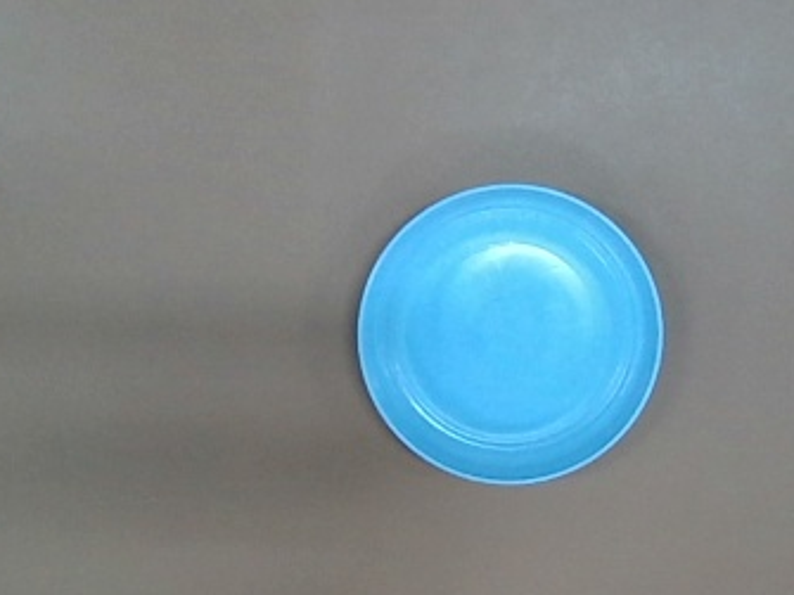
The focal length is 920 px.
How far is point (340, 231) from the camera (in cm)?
60.8
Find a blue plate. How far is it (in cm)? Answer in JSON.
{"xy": [513, 309], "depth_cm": 61.1}
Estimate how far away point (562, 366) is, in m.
0.617
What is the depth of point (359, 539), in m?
0.646
